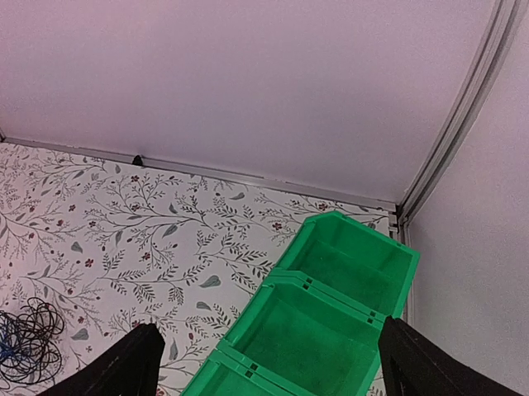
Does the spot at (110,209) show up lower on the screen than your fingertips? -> no
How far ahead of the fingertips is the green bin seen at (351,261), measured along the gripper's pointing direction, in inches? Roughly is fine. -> 11
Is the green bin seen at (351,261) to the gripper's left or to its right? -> right
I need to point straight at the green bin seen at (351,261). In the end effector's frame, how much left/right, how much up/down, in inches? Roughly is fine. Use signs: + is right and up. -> [5, -7]
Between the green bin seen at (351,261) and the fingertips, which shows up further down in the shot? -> the fingertips
